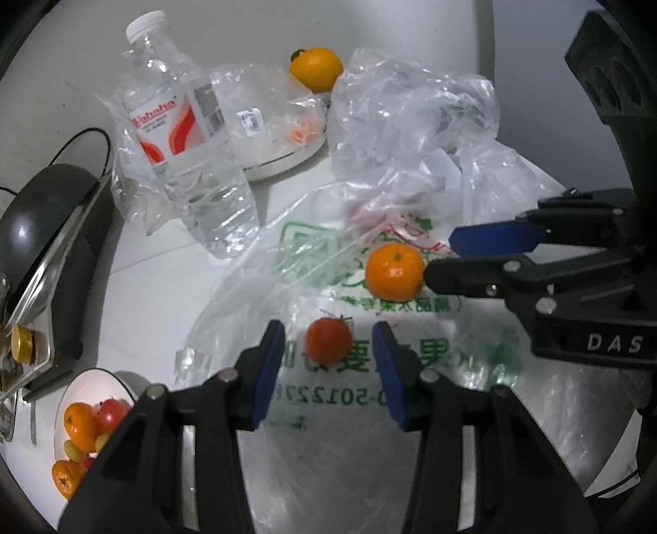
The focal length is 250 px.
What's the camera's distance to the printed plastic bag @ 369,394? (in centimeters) The camera is 13.3 cm from the printed plastic bag @ 369,394.
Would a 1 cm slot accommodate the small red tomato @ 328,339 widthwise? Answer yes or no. No
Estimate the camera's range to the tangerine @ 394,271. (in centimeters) Roughly 14.9 cm from the viewpoint.
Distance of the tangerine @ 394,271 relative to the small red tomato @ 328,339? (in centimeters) 5.6 cm
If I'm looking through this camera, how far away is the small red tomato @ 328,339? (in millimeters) Somewhere near 137 mm.
